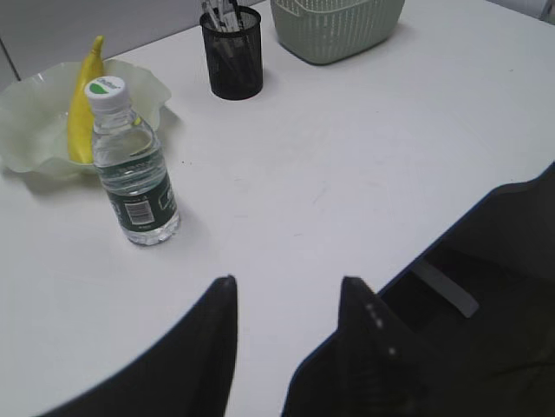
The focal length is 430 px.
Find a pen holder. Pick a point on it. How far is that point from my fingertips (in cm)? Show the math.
Where the fingertips would meet: pixel (287, 317), depth ≈ 12.0 cm
Pen holder: pixel (234, 52), depth ≈ 56.7 cm
Ahead = object depth - fingertip depth = 56.7 - 12.0 = 44.7 cm
Right of the fingertips ≈ -6.0 cm
Down from the fingertips ≈ -21.9 cm
Distance = sqrt(ahead^2 + right^2 + down^2) = sqrt(44.7^2 + (-6.0)^2 + (-21.9)^2) = 50.1 cm
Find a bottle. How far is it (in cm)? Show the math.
Location: (130, 164)
Edges: (96, 168), (161, 151)
Size in the image = sqrt((161 - 96)^2 + (168 - 151)^2) = 67 px
Real size ≈ 5.6 cm
Depth = focal length * real size / size in the image = 430 * 5.6 / 67 = 35.9 cm
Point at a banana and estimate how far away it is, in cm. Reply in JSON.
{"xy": [80, 116], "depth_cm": 51.8}
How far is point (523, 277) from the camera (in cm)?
116.0
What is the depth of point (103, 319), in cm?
38.2
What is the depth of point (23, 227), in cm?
45.4
